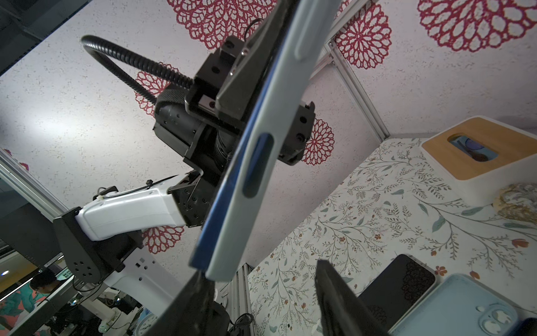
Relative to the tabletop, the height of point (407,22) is 29.9 cm.
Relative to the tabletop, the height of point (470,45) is 19.0 cm.
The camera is 37.0 cm above the tabletop.
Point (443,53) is 19.6 cm above the tabletop.
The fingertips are 31.3 cm off the tabletop.
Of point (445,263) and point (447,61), point (445,263) is lower.
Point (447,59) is 17.9 cm above the tabletop.
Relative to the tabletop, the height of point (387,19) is 33.3 cm.
